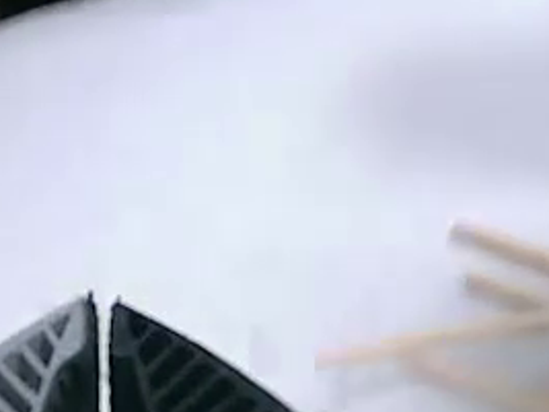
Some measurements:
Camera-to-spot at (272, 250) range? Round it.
35 centimetres
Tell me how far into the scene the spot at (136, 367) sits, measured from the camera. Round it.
12 centimetres
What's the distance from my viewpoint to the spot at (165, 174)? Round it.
39 centimetres
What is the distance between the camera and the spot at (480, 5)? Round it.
41 centimetres
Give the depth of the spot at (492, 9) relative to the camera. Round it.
41 centimetres
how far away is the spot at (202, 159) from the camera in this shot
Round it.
39 centimetres
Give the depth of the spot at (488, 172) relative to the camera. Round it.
35 centimetres
